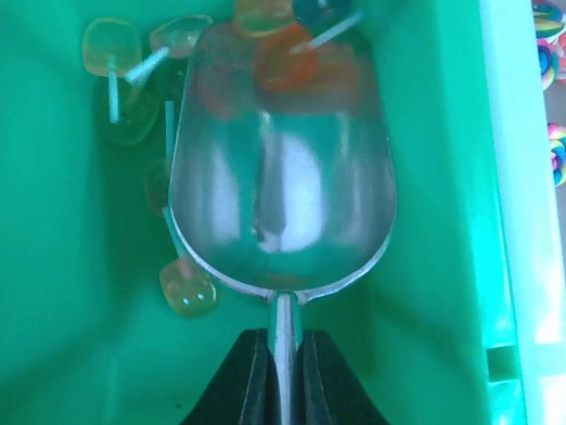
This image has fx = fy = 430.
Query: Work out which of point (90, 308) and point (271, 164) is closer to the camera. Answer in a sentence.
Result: Pretty sure it's point (271, 164).
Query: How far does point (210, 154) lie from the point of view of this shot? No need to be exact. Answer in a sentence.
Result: It's roughly 0.12 m from the lens.
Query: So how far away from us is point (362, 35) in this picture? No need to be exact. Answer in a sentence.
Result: Point (362, 35) sits about 0.13 m away.
